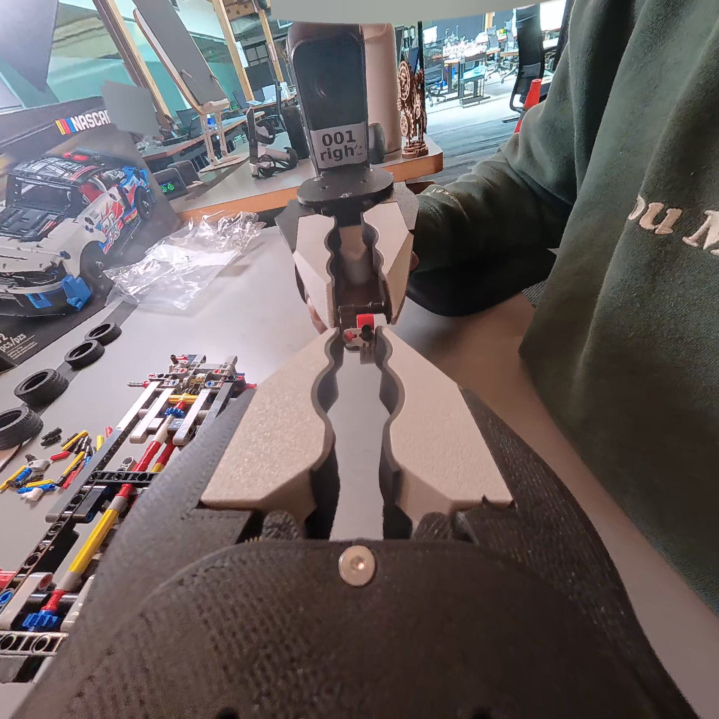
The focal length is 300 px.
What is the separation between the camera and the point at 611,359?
0.17 meters

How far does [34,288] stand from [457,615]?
0.66m

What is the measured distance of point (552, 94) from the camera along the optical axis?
0.842 ft

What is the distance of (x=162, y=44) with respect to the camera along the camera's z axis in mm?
827

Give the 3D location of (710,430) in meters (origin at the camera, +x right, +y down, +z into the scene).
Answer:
(0.155, 0.031, 0.133)

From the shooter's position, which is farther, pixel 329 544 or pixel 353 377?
pixel 353 377

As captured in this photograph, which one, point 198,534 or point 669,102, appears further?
point 669,102

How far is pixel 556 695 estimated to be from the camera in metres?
0.04

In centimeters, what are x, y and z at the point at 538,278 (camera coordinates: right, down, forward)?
(20.0, -9.1, 33.8)

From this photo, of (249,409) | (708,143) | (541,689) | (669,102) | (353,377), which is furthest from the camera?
(353,377)

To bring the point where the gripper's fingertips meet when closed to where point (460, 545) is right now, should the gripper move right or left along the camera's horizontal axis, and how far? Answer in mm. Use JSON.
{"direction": "right", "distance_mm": 18}

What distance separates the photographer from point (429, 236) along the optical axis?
30.9cm

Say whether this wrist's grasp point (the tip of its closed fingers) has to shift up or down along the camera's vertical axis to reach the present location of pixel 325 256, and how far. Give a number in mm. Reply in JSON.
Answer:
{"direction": "up", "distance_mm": 45}

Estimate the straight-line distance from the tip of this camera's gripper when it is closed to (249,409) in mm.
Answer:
78

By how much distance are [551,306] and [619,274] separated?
0.07m

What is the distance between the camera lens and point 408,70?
509mm

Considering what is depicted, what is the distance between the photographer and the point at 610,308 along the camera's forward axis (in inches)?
6.77

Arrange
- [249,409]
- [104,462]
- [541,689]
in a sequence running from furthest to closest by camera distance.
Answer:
[104,462] > [249,409] > [541,689]

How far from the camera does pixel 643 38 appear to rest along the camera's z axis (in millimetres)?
166

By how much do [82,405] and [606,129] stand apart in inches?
21.11

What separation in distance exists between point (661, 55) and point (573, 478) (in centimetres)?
24.1

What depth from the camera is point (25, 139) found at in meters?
0.42

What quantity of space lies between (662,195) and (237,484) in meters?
0.21

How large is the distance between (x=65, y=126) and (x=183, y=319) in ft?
1.16

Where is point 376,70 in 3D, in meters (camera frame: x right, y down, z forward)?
(0.033, -0.554, 0.579)

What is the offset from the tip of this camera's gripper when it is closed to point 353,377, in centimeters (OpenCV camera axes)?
(-0.6, 3.2, 14.3)

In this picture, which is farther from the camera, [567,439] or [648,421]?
[567,439]
